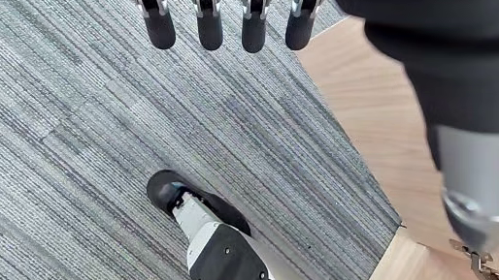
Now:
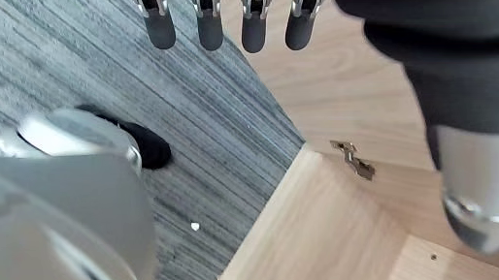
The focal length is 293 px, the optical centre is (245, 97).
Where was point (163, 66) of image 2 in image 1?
[248, 129]
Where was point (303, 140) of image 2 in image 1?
[398, 224]
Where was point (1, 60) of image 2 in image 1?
[89, 119]
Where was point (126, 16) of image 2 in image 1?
[215, 74]
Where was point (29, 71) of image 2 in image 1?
[116, 132]
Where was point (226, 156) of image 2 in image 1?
[310, 239]
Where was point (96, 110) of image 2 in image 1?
[177, 178]
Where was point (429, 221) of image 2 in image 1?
out of view
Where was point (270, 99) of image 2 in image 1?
[360, 171]
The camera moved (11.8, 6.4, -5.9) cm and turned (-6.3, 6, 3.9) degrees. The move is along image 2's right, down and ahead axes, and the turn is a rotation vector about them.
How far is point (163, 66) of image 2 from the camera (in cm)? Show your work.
Match in image 1: (248, 129)
Lens distortion: small
Corrected for the turn = (248, 129) rotated by (6.3, -6, -3.9) degrees = (218, 97)
Disparity in x = 218 - 163 = 55 px
Pixels from centre = 218 - 245 = -27 px
Depth = (focal length * move right - pixels from centre * move ahead) / disparity = (293 * 11.8 - (-27) * (-5.9)) / 55 = (3457.4 - 159.3) / 55 = 3298.1 / 55 = 60.0 cm
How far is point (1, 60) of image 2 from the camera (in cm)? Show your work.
Match in image 1: (89, 119)
Lens distortion: small
Corrected for the turn = (89, 119) rotated by (6.3, -6, -3.9) degrees = (49, 99)
Disparity in x = 49 - 1 = 48 px
Pixels from centre = 49 - 245 = -196 px
Depth = (focal length * move right - pixels from centre * move ahead) / disparity = (293 * 11.8 - (-196) * (-5.9)) / 48 = (3457.4 - 1156.4) / 48 = 2301 / 48 = 47.9 cm
